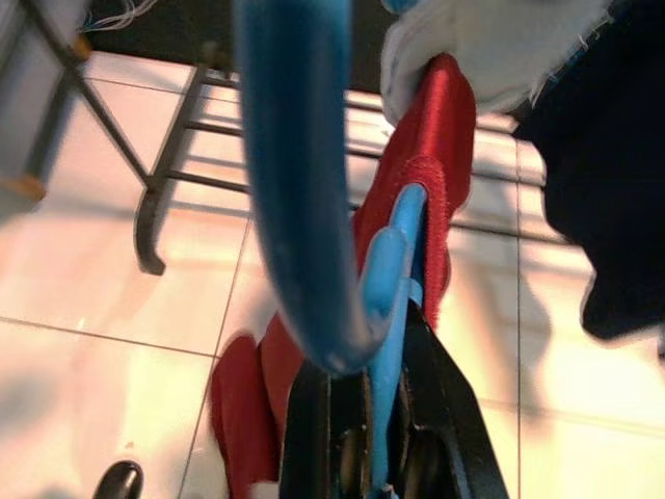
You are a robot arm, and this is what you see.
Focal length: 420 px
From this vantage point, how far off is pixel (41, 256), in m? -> 0.811m
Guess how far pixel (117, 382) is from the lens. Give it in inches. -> 28.6in
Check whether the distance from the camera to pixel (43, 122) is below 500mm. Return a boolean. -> False
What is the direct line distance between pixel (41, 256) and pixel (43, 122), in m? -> 0.265m
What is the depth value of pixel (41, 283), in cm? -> 79.0cm
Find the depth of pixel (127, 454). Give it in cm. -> 68.2cm
